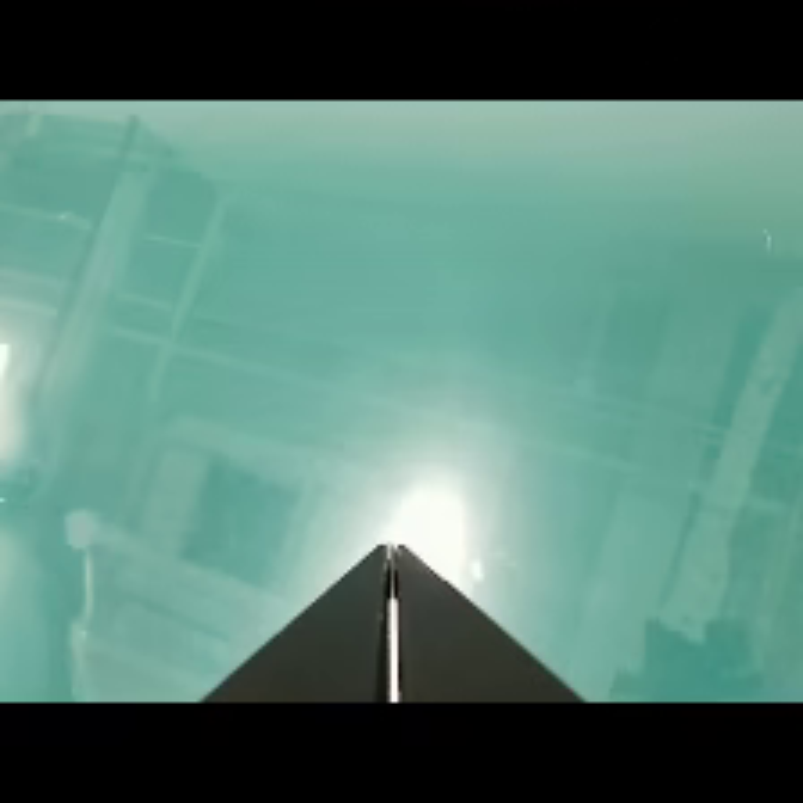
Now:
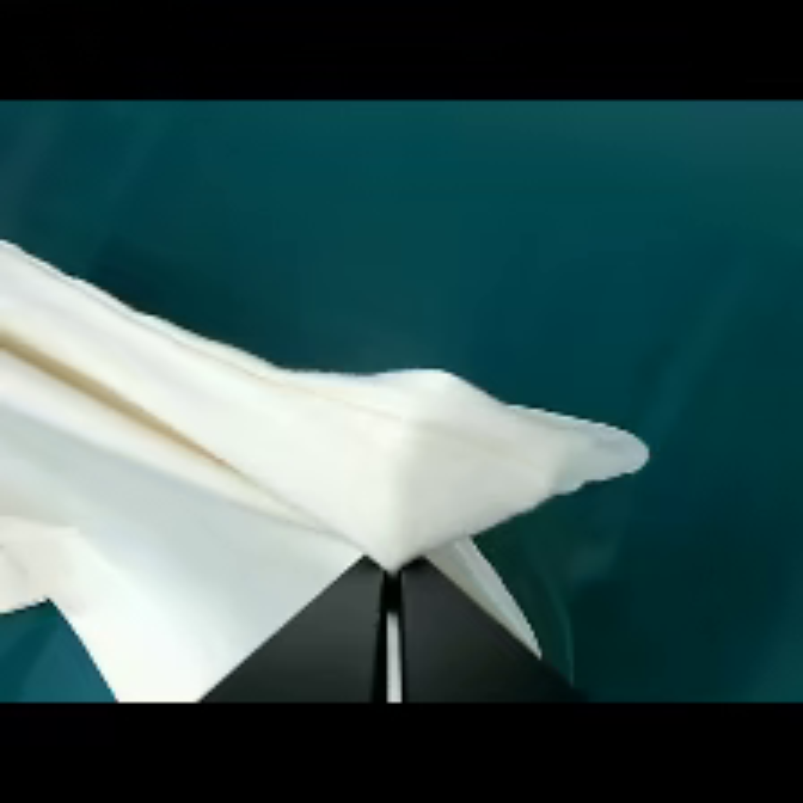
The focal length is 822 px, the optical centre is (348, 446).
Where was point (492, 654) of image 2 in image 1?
on the gripper
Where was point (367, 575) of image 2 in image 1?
on the gripper
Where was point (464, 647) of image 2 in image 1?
on the gripper
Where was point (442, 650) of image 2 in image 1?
on the gripper
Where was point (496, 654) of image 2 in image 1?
on the gripper
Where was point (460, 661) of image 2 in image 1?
on the gripper
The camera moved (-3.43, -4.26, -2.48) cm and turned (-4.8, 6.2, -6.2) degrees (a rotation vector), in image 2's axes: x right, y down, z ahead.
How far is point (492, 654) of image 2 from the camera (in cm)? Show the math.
In image 1: it moves with the camera, so can't triangulate
Depth ~ 11.5 cm
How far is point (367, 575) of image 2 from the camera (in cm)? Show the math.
In image 1: it moves with the camera, so can't triangulate
Depth ~ 14.8 cm
